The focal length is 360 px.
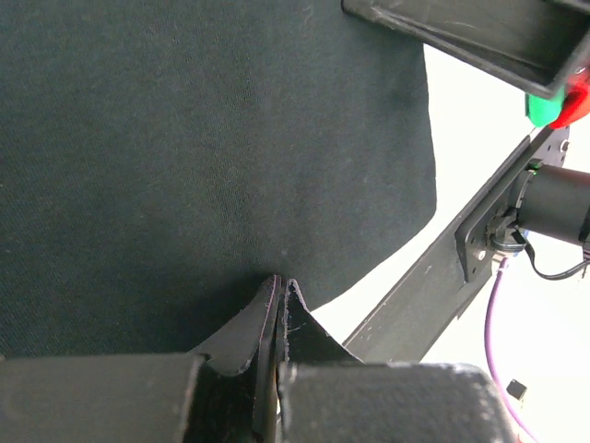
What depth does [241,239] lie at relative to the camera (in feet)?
0.46

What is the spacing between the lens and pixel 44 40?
0.278 feet

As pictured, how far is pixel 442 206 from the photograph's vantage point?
0.27m

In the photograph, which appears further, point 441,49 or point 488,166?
point 488,166

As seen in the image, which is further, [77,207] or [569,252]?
[569,252]

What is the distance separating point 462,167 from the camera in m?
0.27

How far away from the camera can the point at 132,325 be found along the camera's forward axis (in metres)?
0.12

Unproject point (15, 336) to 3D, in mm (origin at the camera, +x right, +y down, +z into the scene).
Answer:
(-81, 32, 100)

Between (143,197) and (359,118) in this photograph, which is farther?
(359,118)

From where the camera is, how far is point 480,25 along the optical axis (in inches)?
4.56

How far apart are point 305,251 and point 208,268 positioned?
0.05 meters

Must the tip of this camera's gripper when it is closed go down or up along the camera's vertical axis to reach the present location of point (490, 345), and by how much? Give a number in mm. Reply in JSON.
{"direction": "down", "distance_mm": 87}

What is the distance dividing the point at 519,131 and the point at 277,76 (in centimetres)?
28.2

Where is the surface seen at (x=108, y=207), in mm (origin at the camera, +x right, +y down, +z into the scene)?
(-57, -5, 106)

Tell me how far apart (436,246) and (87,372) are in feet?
0.92

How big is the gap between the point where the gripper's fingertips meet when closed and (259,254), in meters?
0.01

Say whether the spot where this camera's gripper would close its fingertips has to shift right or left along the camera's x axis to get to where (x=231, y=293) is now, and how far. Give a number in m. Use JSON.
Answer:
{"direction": "left", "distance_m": 0.020}

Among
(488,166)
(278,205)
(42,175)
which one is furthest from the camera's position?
(488,166)

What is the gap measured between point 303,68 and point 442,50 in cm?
4.9

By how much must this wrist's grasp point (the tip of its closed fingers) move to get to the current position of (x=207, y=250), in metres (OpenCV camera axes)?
(-0.026, -0.015, -0.016)

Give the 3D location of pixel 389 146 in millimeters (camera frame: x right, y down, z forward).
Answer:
(45, -39, 181)

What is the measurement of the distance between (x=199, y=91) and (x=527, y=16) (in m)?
0.10

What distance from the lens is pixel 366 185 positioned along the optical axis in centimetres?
17.8

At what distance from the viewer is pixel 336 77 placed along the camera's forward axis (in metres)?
0.14

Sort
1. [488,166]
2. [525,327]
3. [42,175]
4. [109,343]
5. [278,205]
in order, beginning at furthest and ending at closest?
[525,327] → [488,166] → [278,205] → [109,343] → [42,175]

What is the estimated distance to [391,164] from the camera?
18.6 centimetres

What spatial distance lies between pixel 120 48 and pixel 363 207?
0.12m
